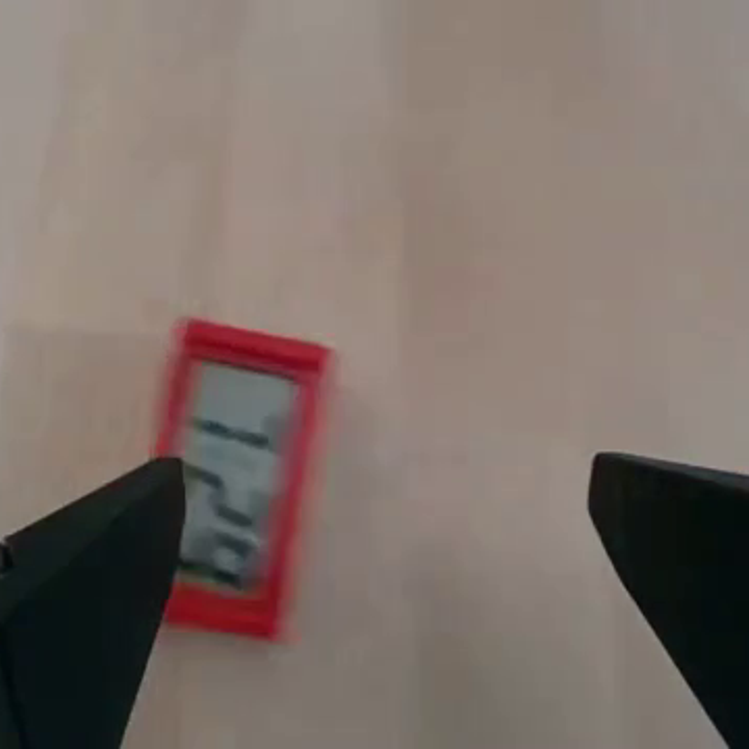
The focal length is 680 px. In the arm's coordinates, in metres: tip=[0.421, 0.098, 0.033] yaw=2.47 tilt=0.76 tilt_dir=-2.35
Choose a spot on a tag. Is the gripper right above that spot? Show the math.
Tag: pixel (238, 473)
Going straight down, the gripper lands at: (358, 534)
Gap right in the picture ≈ -0.027 m
Gap up in the picture ≈ 0.009 m
Picture right, in the arm's axes = (cos(yaw), sin(yaw)) = (cos(2.47), sin(2.47)) = (-0.783, 0.622)
Picture up, in the arm's axes = (-sin(yaw), cos(yaw)) = (-0.622, -0.783)
Move = gap right * picture right + gap up * picture up = -0.027 * (-0.783, 0.622) + 0.009 * (-0.622, -0.783) = (0.016, -0.024) m
New position = tip + move = (0.421, 0.098) + (0.016, -0.024) = (0.437, 0.074) m
Distance to move = sqrt(0.016^2 + (-0.024)^2) = 0.029 m
Lined up (within 0.02 m)? 0.029 >= 0.02, so no
